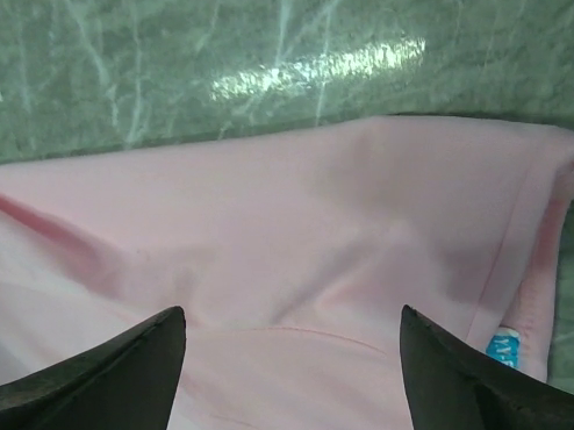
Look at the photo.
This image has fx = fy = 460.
**Question:** Project the fingertip-to-pink cloth at (293, 241) vector onto the approach axis: how long is it? Measure in centimetres. No need to be exact.
**Answer:** Counting only the direction the gripper points, the pink cloth at (293, 241) is ahead of the jaw tips by 6 cm.

**Question:** Where along the depth axis is the blue neck label at (502, 348), counting from the camera? Measure in centimetres. No need to be exact.
**Answer:** In camera coordinates, the blue neck label at (502, 348) has a depth of 19 cm.

**Question:** How far laterally do the gripper fingers have to travel to be aligned with the blue neck label at (502, 348)? Measure in centimetres. No need to be exact.
**Answer:** Seen from the wrist camera, the blue neck label at (502, 348) is offset from the fingertips by 9 cm to the right.

